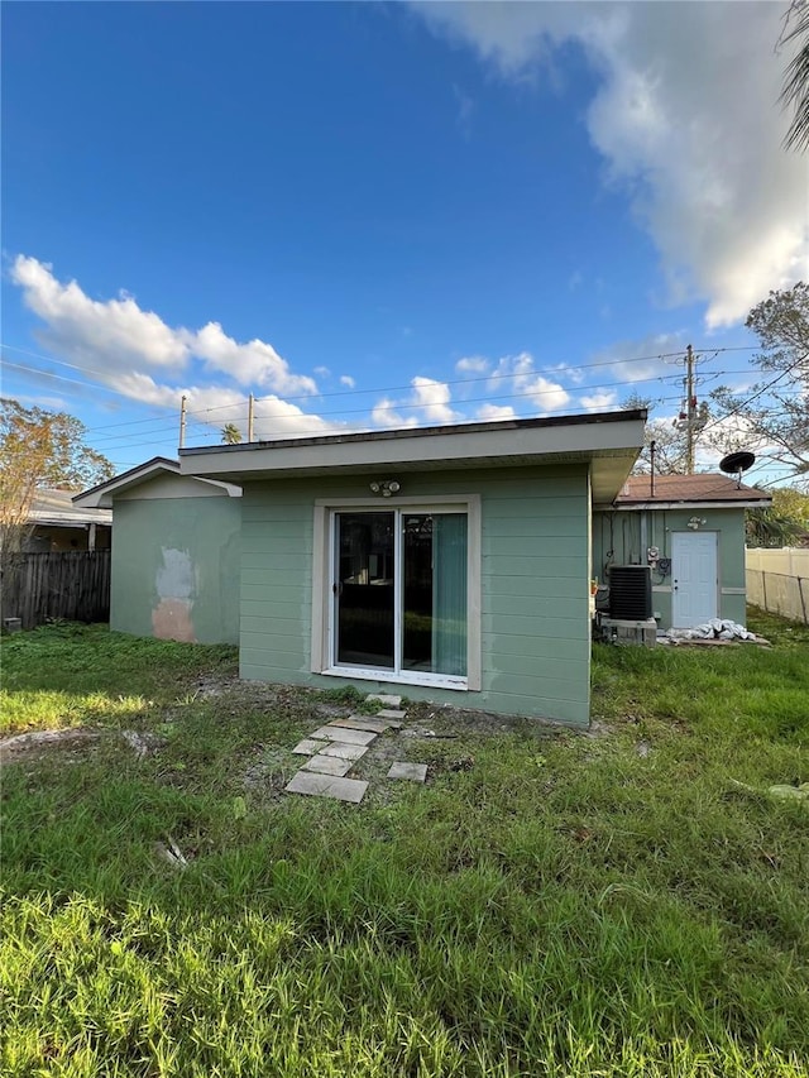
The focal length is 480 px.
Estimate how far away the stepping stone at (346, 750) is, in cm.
357.6
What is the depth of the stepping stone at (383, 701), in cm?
473.4
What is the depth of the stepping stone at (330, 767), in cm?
334.7
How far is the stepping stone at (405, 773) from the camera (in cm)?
326.6
